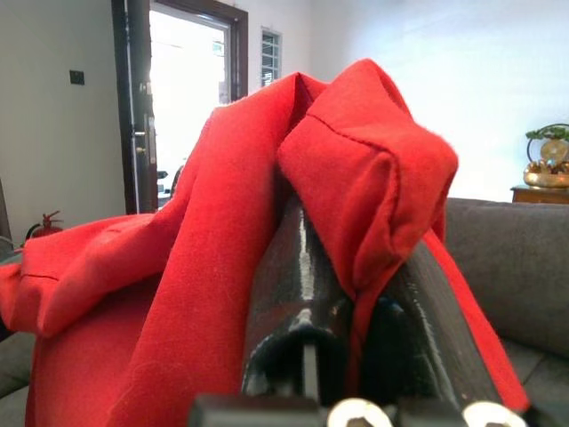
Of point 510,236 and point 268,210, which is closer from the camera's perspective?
point 268,210

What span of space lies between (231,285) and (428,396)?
0.04m

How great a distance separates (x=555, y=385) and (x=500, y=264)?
18.2cm

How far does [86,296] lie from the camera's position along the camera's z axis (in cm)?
10.6

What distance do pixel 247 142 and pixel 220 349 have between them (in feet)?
0.14

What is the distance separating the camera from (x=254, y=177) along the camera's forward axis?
0.08 meters

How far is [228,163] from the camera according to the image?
7.7 cm

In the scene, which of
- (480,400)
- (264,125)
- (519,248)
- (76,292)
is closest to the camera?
(480,400)

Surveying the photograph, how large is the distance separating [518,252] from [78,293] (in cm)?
61.0

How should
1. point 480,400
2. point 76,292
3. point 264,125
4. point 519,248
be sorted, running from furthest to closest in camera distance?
1. point 519,248
2. point 76,292
3. point 264,125
4. point 480,400

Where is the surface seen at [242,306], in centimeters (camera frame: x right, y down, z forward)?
(-0.8, 1.9, 6.8)

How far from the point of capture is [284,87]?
96 mm

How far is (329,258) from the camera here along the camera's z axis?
61 mm

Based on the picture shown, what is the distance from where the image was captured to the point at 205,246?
0.230ft

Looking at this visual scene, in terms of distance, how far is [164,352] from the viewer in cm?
6.8

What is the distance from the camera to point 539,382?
1.728 feet

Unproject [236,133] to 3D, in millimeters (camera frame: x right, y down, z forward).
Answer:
(-10, -17, 81)

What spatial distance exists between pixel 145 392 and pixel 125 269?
0.127ft

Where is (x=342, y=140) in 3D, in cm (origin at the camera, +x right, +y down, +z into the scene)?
(1.0, -1.2, 6.1)

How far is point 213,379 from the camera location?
6.6cm

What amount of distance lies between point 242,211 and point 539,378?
65.1 centimetres

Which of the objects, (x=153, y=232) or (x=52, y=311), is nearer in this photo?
(x=153, y=232)

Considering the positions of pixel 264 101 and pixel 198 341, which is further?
pixel 264 101
